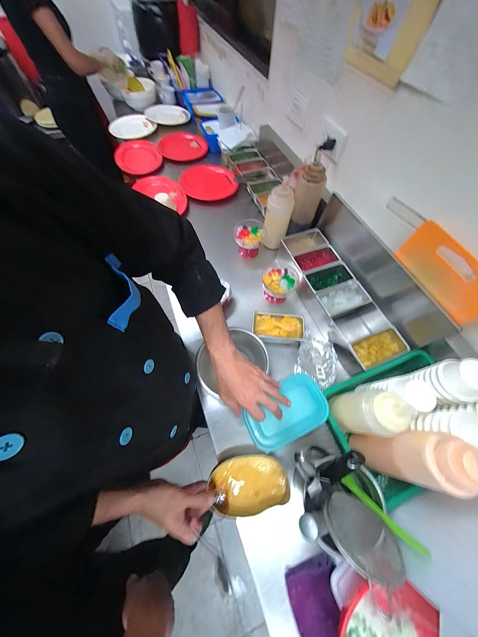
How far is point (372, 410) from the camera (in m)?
0.372
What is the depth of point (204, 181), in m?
0.881
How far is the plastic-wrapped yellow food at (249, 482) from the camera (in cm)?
44.3
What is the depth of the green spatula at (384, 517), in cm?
34.6
